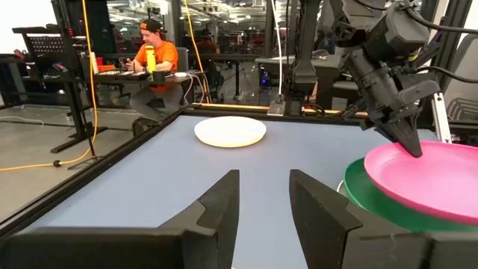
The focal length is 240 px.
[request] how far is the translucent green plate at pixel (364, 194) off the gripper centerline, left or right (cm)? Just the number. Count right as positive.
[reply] +17.1
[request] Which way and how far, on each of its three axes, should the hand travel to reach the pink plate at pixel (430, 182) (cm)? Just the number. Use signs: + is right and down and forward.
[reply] [+25.1, +11.7, +19.4]
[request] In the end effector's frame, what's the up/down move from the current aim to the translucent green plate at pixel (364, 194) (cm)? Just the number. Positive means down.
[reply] +14.6
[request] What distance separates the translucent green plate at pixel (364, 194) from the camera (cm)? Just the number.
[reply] 35.5
